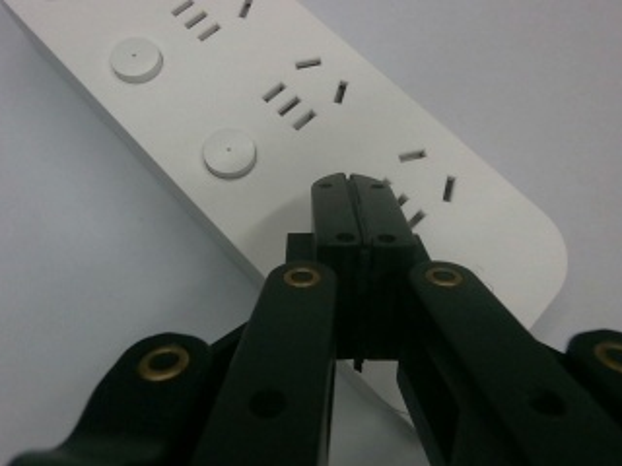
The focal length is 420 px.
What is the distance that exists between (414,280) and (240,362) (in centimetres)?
3.4

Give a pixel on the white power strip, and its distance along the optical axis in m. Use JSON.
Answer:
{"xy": [296, 146], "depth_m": 0.119}

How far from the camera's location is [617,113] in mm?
161

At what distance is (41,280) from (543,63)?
0.20 metres

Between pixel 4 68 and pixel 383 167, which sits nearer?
pixel 383 167

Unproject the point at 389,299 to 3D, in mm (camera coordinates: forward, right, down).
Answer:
(82, 15, 13)

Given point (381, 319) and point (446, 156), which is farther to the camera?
point (446, 156)

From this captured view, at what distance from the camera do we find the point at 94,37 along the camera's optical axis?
4.98 inches

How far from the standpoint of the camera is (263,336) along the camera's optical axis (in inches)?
2.40

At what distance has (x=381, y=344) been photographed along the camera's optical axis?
84mm

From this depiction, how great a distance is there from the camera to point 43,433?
0.12 metres

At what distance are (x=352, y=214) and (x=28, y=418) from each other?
0.11 m

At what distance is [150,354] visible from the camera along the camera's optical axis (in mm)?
62

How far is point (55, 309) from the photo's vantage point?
133 millimetres

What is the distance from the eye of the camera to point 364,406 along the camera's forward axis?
0.416 feet

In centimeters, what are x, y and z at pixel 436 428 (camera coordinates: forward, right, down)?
(6.8, 2.1, 3.2)

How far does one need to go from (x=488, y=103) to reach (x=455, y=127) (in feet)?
0.06

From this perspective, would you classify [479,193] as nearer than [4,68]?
Yes
